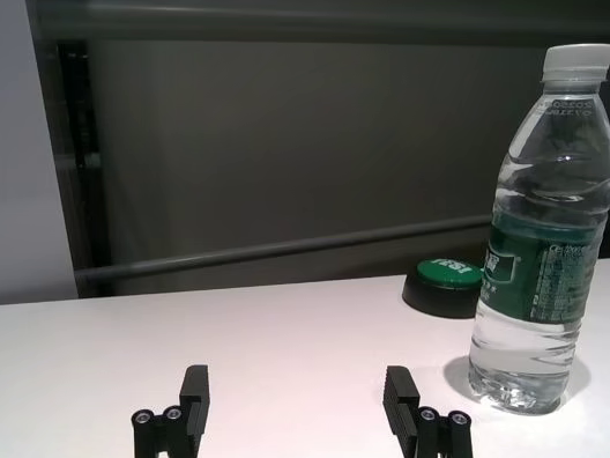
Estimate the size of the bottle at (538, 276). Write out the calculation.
Actual size ≈ 22.6 cm
Edges: (514, 409), (581, 44)
Size in the image = √((581 − 514)² + (409 − 44)²) = 371 px
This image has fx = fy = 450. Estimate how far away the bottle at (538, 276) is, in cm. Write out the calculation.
Distance from the camera = focal length × actual size ÷ size in the image = 450 × 22.6 ÷ 371 = 27.4 cm
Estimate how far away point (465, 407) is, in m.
0.310
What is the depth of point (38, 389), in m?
0.341
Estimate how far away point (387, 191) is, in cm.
105.2
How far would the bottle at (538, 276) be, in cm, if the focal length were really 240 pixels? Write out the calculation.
Distance from the camera = focal length × actual size ÷ size in the image = 240 × 22.6 ÷ 371 = 14.6 cm
